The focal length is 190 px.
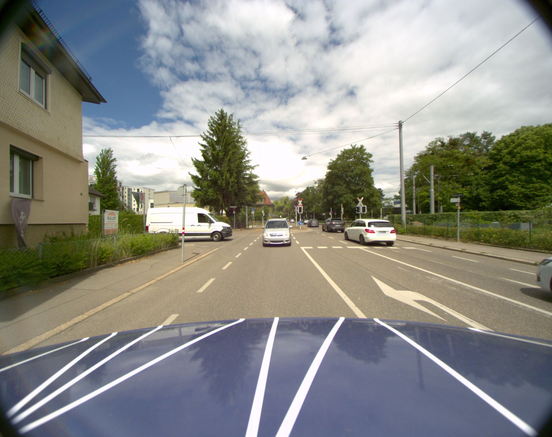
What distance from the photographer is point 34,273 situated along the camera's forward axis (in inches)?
162

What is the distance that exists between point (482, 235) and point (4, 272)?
18.2 meters

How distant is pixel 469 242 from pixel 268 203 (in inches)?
2452

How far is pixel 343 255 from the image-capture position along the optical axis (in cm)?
884

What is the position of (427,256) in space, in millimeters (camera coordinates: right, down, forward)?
(6802, 1598, 8761)

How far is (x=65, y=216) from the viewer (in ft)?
24.1

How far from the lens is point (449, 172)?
35428mm

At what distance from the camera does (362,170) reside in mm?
39343

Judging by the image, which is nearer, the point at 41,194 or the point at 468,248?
the point at 41,194

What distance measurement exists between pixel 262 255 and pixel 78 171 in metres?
8.53

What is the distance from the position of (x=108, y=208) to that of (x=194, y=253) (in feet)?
167

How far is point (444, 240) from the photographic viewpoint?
12.8 m

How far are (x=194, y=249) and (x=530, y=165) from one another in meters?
49.8

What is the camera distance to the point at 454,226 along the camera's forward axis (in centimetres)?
1468

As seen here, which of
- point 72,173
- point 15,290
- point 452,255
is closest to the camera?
point 15,290

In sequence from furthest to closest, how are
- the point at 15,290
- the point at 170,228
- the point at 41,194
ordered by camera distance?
the point at 170,228 > the point at 41,194 > the point at 15,290

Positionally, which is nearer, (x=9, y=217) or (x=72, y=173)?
(x=9, y=217)

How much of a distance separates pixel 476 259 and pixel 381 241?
11.7ft

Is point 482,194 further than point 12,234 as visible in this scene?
Yes

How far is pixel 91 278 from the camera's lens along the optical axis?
5.35 meters

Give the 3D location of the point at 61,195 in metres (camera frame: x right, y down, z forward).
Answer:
(-7.91, -0.91, 7.12)

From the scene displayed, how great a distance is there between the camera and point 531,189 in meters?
29.9

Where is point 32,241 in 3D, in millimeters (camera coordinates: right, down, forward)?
(-7511, 627, 5960)
